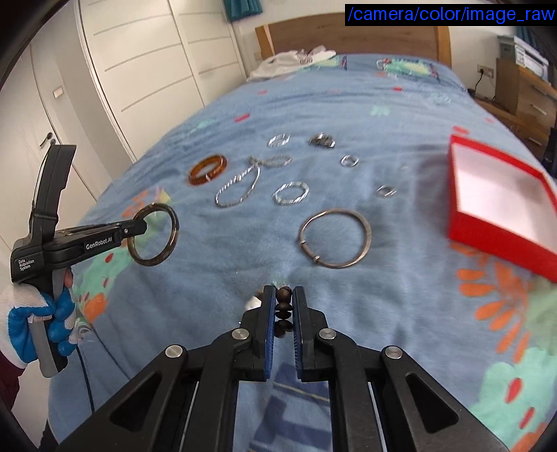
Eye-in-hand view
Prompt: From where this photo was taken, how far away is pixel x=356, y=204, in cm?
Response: Approximately 22.1 cm

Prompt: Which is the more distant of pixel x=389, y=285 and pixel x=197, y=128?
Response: Pixel x=197, y=128

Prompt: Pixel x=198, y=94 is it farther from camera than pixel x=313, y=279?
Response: Yep

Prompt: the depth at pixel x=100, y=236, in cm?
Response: Approximately 13.0 cm

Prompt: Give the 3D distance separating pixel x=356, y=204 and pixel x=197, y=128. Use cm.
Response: Approximately 59.4 cm

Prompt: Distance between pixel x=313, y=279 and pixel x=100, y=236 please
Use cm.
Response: Approximately 18.8 cm

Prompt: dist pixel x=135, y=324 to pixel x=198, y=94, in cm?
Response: Approximately 163.0 cm

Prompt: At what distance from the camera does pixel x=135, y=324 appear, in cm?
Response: Approximately 18.5 cm

